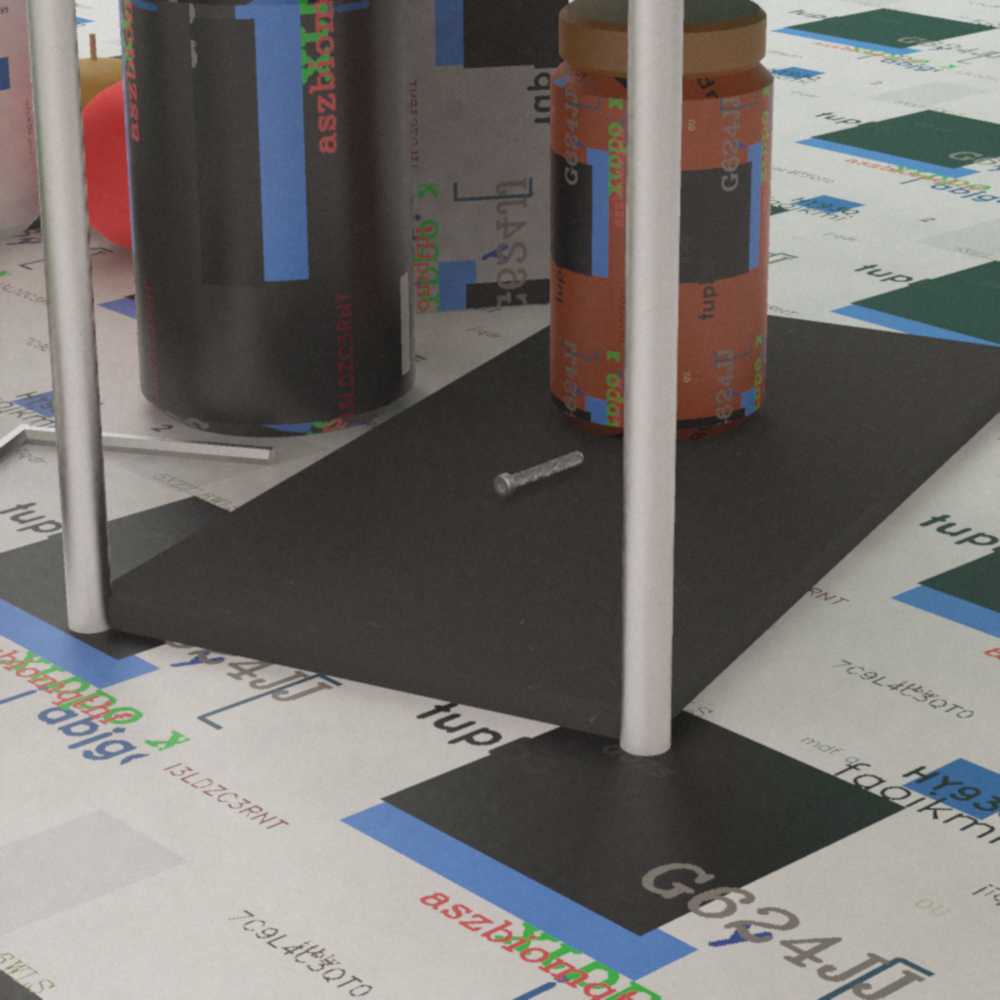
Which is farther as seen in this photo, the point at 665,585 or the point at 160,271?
the point at 160,271

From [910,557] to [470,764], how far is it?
0.552ft

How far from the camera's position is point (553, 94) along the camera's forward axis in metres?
0.76

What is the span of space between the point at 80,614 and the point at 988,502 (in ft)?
0.84

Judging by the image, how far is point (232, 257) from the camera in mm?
780

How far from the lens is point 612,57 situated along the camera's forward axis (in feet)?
2.41

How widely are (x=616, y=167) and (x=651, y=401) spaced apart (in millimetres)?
185

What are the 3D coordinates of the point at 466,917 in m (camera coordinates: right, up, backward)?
(-0.007, -0.083, -0.534)

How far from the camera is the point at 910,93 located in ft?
4.12

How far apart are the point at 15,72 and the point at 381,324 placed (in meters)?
0.27

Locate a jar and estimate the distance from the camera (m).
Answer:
(708, 216), 0.747 m

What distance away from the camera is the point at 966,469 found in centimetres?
77.5

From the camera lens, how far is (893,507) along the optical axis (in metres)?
0.74

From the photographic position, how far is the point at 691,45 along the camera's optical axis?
0.73 metres

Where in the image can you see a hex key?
[145, 446]

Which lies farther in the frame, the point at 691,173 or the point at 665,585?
the point at 691,173

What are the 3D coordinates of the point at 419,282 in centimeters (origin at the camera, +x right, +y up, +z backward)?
(-2.8, 7.5, -92.0)

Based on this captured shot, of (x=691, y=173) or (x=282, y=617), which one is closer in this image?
(x=282, y=617)

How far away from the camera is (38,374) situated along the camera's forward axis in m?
0.86
